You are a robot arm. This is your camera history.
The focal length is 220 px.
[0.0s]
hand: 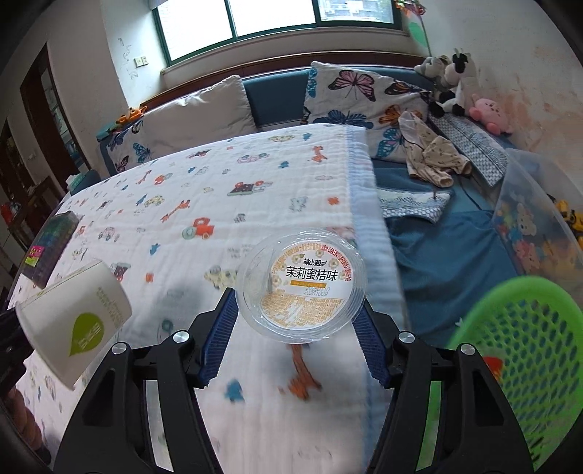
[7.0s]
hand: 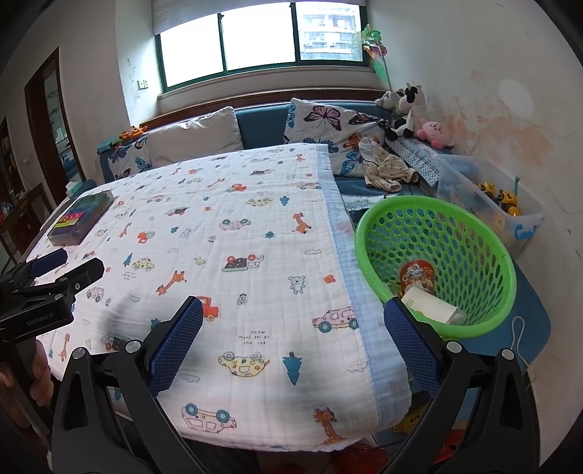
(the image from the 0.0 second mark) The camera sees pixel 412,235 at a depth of 54.8 cm.
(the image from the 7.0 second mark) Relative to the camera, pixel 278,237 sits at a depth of 32.4 cm.
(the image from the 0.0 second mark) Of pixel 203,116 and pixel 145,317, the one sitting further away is pixel 203,116.
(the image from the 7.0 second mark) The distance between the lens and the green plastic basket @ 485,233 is 28.5 cm.
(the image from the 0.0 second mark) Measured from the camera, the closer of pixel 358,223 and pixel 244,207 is pixel 358,223.
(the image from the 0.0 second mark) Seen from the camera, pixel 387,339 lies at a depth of 7.6 cm.
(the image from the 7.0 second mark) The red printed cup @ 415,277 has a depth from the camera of 36.9 cm.
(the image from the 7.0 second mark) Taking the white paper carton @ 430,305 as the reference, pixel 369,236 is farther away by 6.4 cm.
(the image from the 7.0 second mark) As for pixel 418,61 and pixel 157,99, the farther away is pixel 157,99.
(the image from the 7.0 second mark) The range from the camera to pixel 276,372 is 17.8 cm.
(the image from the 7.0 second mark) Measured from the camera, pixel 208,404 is 15.1 cm away.
